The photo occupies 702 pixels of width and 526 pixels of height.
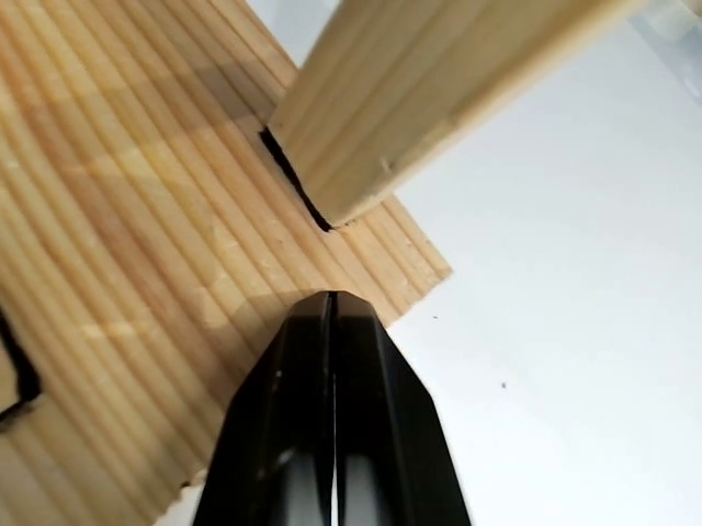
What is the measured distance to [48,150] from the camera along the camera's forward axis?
0.305ft

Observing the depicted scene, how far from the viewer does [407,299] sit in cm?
11.1

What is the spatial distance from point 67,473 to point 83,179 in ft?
0.247

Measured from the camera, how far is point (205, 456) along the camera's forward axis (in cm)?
8.2

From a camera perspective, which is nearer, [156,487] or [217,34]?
[156,487]

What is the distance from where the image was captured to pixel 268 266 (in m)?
0.100

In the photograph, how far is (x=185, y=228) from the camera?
0.318 feet

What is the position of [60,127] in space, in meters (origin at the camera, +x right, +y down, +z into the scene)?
(-0.081, -0.045, 0.095)

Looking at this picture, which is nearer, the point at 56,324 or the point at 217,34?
the point at 56,324

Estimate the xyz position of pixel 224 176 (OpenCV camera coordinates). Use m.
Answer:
(-0.037, -0.033, 0.104)

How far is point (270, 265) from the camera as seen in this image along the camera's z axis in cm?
10.1

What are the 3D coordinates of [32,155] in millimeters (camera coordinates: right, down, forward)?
(-86, -35, 91)

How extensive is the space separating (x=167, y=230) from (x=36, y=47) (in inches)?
2.88

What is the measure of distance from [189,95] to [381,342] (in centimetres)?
10.1

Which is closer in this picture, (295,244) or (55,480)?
(55,480)

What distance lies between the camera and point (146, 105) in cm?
10.4

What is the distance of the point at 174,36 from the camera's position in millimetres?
114

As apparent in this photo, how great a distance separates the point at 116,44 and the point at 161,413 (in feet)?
0.382

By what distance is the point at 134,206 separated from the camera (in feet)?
0.312

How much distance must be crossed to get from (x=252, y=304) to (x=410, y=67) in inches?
2.74
